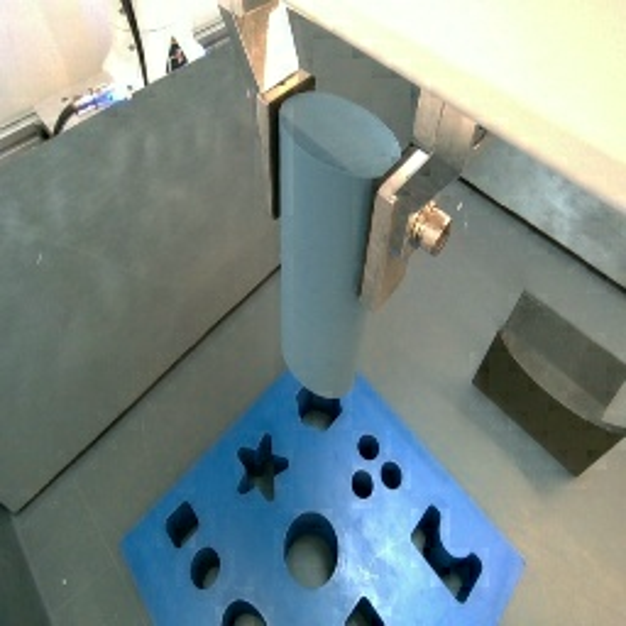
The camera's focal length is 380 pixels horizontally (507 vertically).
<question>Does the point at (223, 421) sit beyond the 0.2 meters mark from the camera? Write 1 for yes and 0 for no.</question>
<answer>1</answer>
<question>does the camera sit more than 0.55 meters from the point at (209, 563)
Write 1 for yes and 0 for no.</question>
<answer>0</answer>
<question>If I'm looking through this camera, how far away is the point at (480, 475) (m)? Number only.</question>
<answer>0.378</answer>
